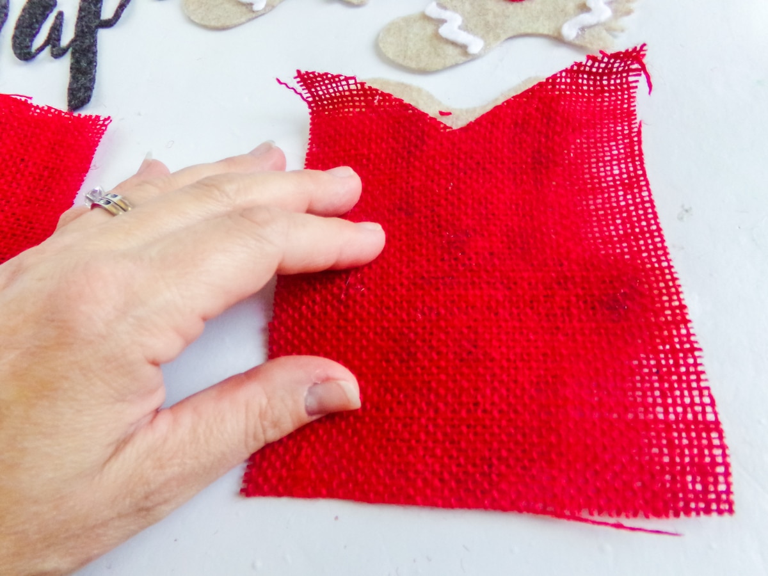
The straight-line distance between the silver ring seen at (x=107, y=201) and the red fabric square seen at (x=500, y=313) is 121mm.
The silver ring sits 207mm from the camera.
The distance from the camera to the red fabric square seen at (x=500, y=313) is 198mm.
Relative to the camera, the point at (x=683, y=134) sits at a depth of 232mm.
